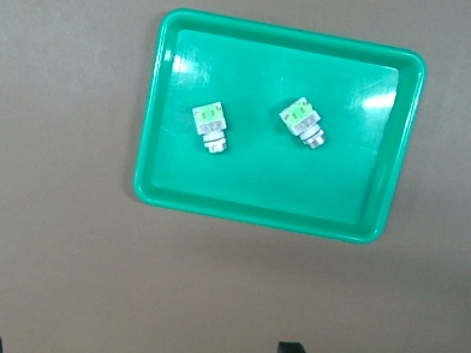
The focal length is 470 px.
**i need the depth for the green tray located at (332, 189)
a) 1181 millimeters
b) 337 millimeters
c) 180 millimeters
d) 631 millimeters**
d

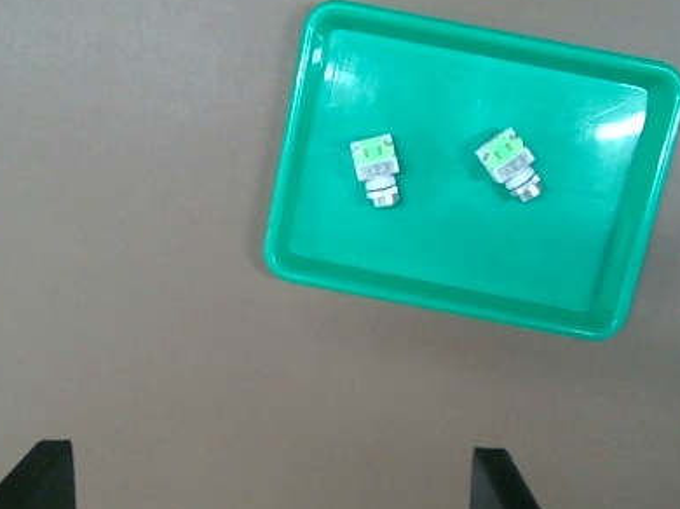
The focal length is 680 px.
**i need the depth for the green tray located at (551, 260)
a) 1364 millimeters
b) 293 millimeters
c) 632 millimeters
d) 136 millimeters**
c

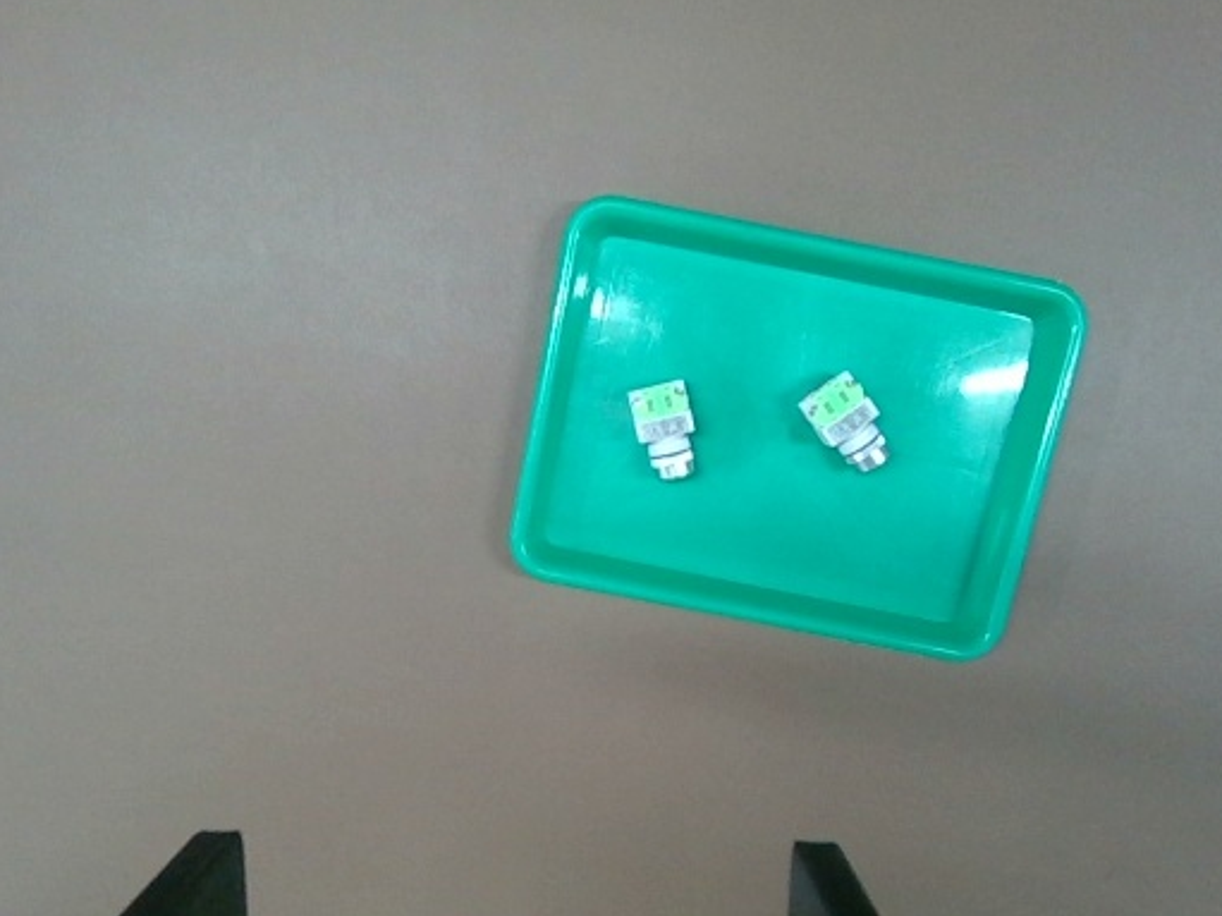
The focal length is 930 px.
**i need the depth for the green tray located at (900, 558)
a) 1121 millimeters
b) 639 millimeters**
b

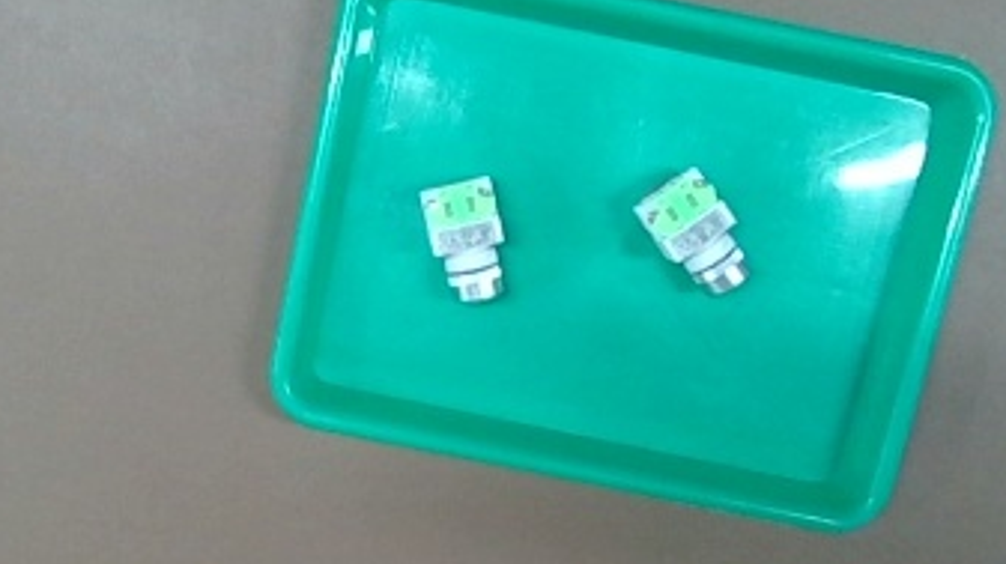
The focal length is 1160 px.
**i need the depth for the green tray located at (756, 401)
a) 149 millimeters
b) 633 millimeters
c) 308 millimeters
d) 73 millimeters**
b

